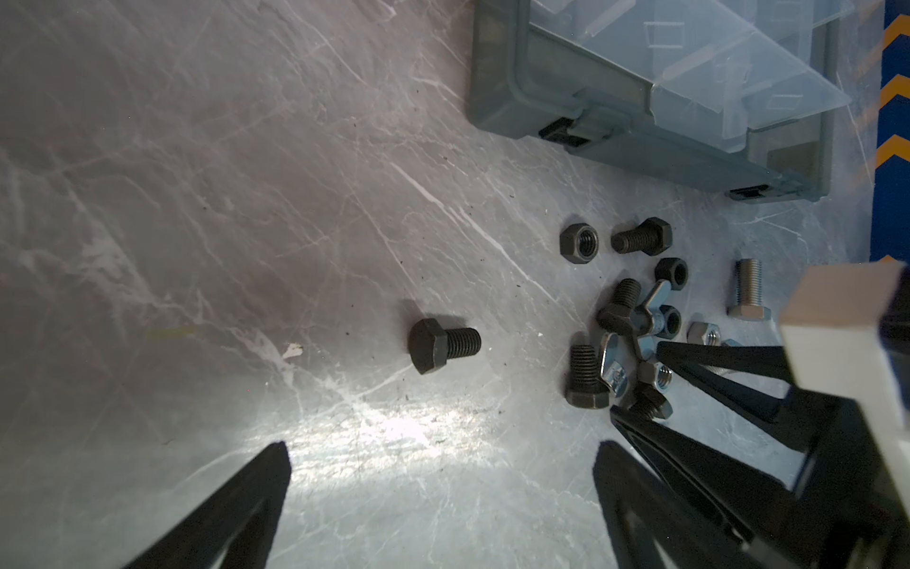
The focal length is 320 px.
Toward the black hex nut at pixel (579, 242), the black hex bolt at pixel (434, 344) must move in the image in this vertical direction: up.
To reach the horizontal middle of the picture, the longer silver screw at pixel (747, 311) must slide left.
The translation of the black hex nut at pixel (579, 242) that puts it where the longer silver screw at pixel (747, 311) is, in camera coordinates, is 17.2 centimeters right, 4.7 centimeters down and 7.0 centimeters forward.
